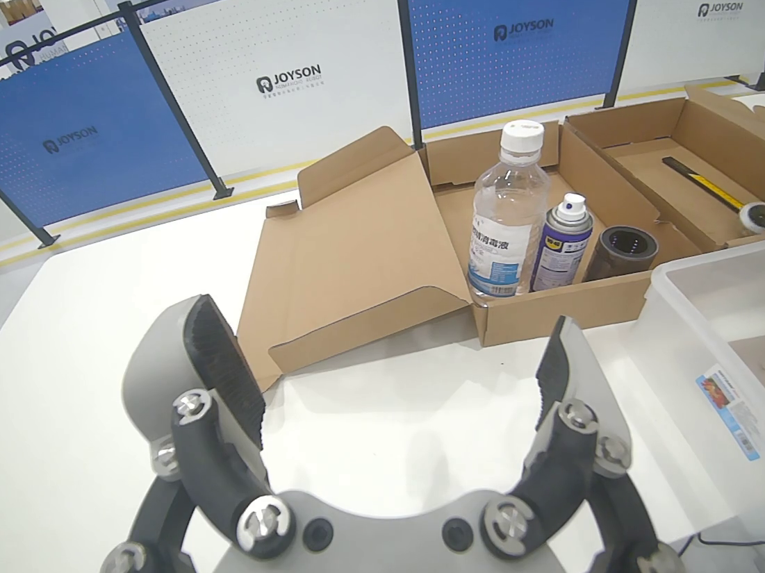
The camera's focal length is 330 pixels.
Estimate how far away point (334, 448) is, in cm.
29.3
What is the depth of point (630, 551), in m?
0.064
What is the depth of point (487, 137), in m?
0.492
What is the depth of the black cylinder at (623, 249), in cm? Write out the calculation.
Real span ≈ 5.6 cm
Edge pixels: (593, 255), (656, 243)
Apparent span = sqrt((656 - 593)^2 + (255 - 243)^2) = 64 px
Distance = focal length * real span / apparent span = 330 * 5.6 / 64 = 28.9 cm
